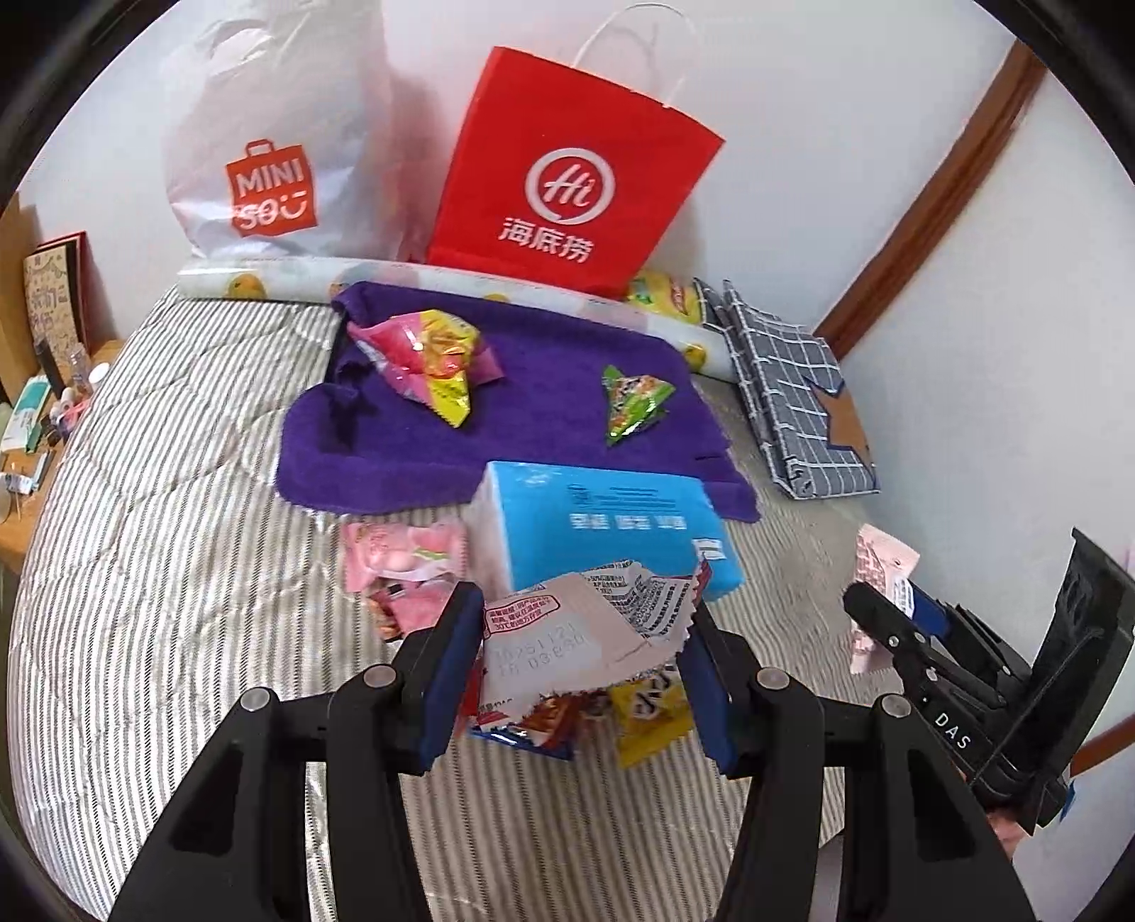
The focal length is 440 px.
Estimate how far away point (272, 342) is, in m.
0.293
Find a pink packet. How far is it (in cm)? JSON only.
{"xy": [403, 559], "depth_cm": 22.0}
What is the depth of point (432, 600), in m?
0.185
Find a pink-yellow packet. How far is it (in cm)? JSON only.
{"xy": [425, 354], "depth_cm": 27.8}
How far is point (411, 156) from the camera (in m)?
0.349
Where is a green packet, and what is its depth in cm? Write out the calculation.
Position in the image: (630, 396)
Endpoints: (624, 438), (640, 375)
Apparent span = √((640 − 624)² + (438 − 375)²) = 65 px
True span ≈ 5.6 cm
Depth = focal length × true span ÷ apparent span = 440 × 5.6 ÷ 65 = 37.9 cm
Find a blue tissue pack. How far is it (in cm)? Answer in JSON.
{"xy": [609, 517], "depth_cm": 24.6}
